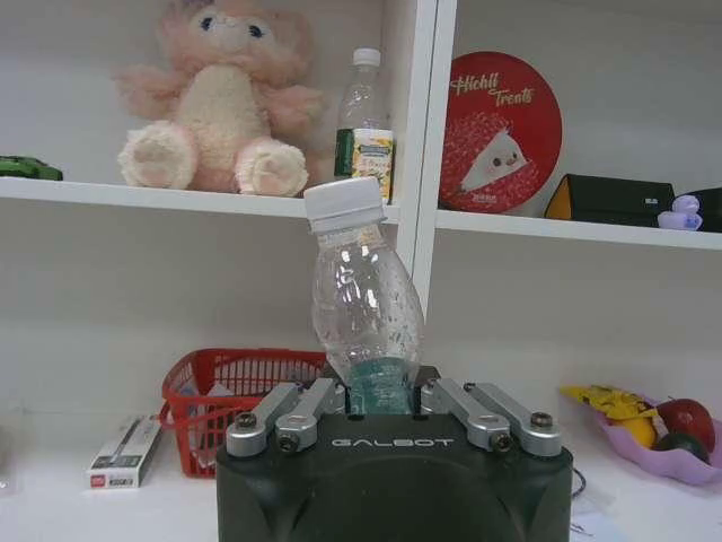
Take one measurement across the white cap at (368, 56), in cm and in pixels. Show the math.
Physical size ~ 3.2 cm
Endpoints: (353, 56), (380, 57)
Apparent size = sqrt((380 - 353)**2 + (57 - 56)**2) = 27 px
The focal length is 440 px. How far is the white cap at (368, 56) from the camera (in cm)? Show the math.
Depth = focal length * physical size / apparent size = 440 * 3.2 / 27 = 52.1 cm
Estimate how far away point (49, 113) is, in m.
0.60
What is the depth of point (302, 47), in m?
0.58
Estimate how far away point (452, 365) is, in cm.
72.8
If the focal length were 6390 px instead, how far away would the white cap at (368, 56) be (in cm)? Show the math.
Depth = focal length * physical size / apparent size = 6390 * 3.2 / 27 = 757.3 cm
